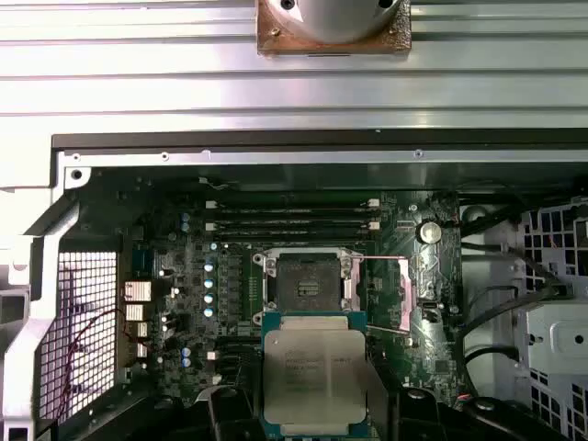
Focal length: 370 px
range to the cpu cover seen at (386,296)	33.7 cm
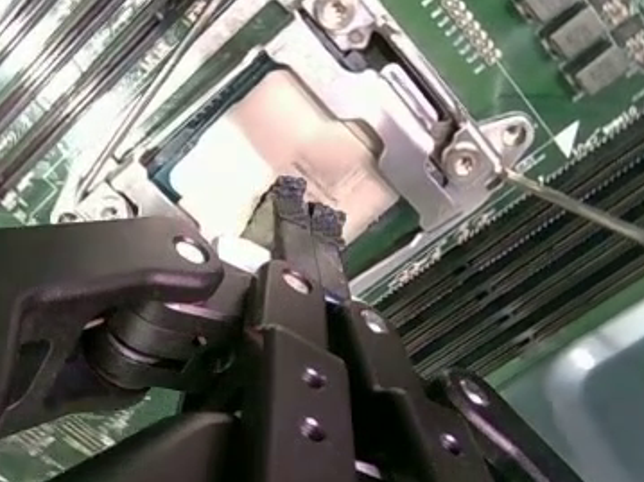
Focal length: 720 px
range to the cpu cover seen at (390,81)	15.4 cm
